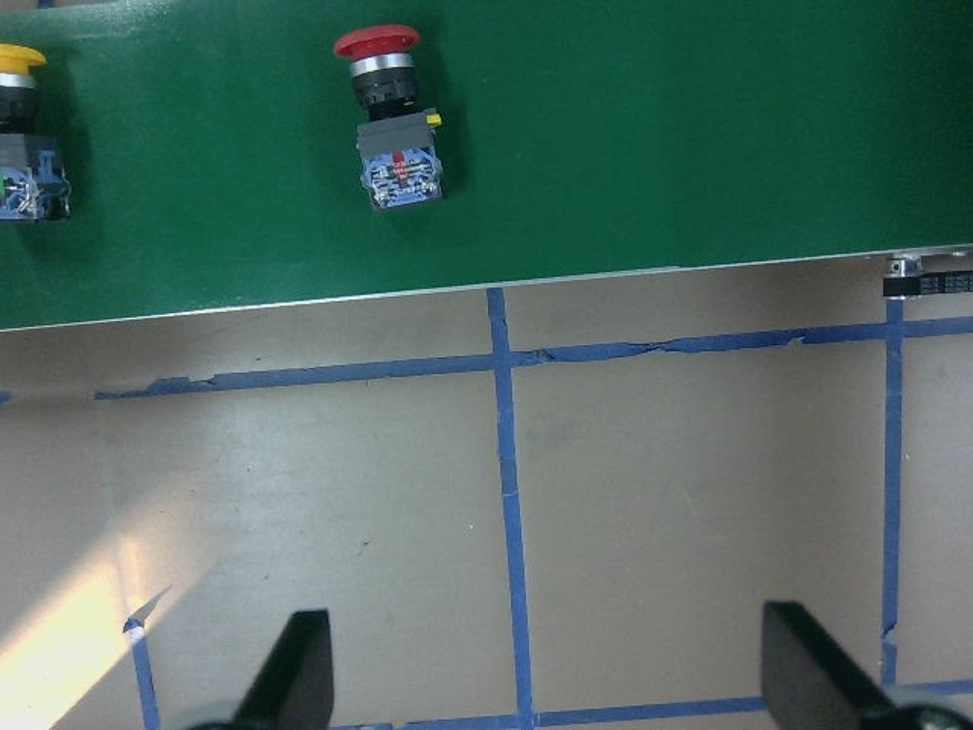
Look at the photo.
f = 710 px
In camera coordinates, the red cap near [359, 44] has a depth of 31 cm.
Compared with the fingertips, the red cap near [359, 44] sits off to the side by 7 cm to the left.
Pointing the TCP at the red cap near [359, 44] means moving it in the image up.
